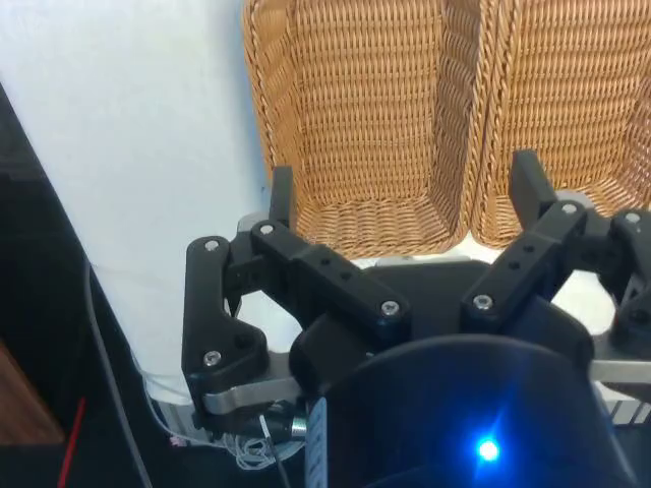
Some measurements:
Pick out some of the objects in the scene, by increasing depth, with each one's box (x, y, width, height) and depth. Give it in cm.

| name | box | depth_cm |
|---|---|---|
| brown wicker basket | [471, 0, 180, 247] | 57.2 |
| brown wicker basket | [243, 0, 251, 257] | 59.4 |

